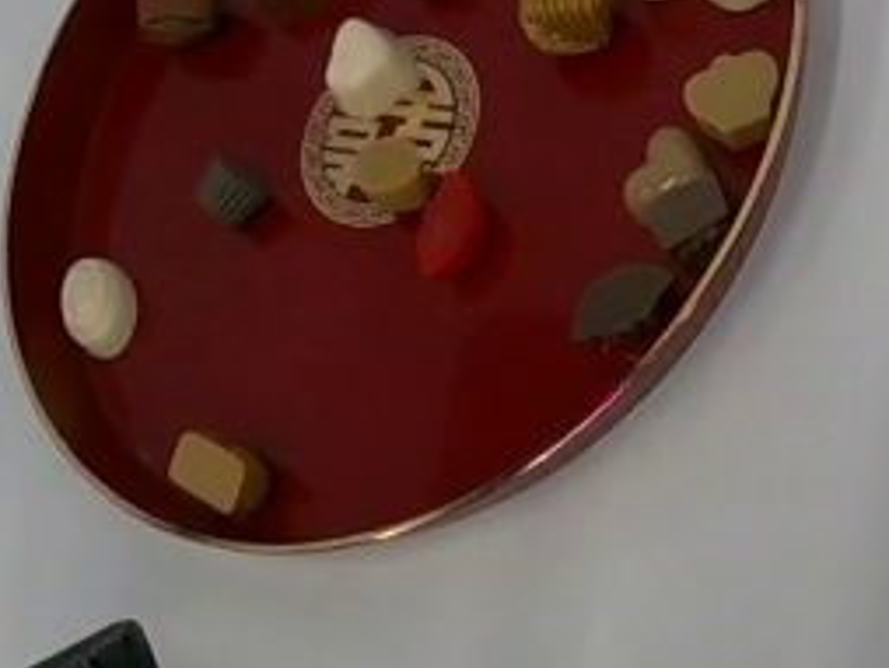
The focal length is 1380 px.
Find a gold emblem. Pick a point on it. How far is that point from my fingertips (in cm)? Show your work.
Where the fingertips would meet: pixel (563, 667), depth ≈ 14.9 cm
Gold emblem: pixel (439, 117), depth ≈ 45.2 cm
Forward = object depth - fingertip depth = 45.2 - 14.9 = 30.3 cm
Right of the fingertips ≈ -4.7 cm
Down from the fingertips ≈ -14.5 cm
Distance = sqrt(forward^2 + right^2 + down^2) = sqrt(30.3^2 + (-4.7)^2 + (-14.5)^2) = 33.9 cm
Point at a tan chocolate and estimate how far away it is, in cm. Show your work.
Position in the image: (565, 12)
Opposite edges: (519, 6), (610, 6)
Apparent span = 610 - 519 = 91 px
True span ≈ 2.8 cm
Distance = focal length * true span / apparent span = 1380 * 2.8 / 91 = 42.5 cm
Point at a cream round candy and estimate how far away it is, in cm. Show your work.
Position in the image: (99, 292)
Opposite edges: (98, 260), (98, 354)
Apparent span = 354 - 260 = 94 px
True span ≈ 3.4 cm
Distance = focal length * true span / apparent span = 1380 * 3.4 / 94 = 49.9 cm
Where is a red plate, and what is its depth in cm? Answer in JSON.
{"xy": [400, 396], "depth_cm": 42.8}
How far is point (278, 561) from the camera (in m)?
0.437
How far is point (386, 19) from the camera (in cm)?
47.5
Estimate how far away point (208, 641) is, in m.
0.441
